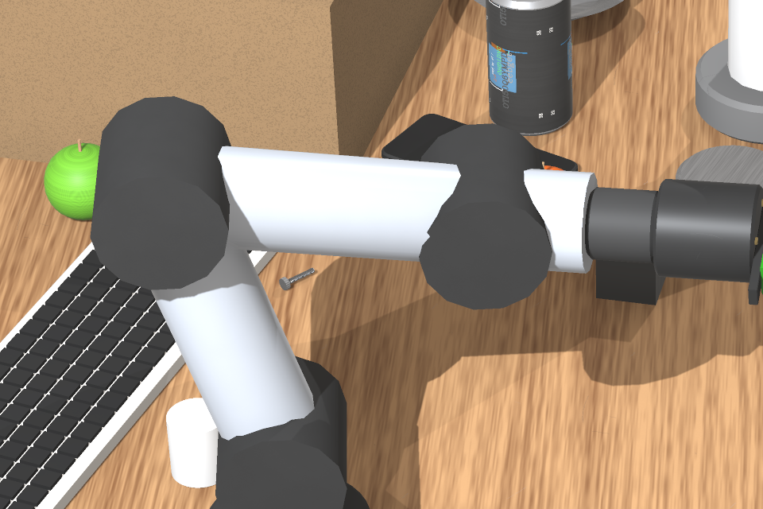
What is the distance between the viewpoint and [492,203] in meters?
2.206

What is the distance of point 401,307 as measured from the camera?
8.444 feet

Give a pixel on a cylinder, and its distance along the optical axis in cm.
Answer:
(192,444), 238.7 cm

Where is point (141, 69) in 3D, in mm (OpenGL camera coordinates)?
(-184, 141, -2680)

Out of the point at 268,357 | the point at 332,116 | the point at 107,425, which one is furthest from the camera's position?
the point at 332,116

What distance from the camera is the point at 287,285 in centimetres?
259.3

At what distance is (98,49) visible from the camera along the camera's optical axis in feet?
8.795

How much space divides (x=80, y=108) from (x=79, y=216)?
97 millimetres

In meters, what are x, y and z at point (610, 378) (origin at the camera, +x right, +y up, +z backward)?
(0.163, -0.088, -2.491)

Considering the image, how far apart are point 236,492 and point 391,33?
24.89 inches

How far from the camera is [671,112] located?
109.27 inches

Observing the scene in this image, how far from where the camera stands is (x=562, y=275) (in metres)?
2.598

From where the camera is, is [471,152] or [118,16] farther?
[118,16]

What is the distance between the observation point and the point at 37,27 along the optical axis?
2685mm

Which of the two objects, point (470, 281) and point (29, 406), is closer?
point (470, 281)

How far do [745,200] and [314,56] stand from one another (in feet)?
1.706

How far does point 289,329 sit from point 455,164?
0.348m

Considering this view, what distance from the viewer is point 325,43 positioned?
262.0 centimetres
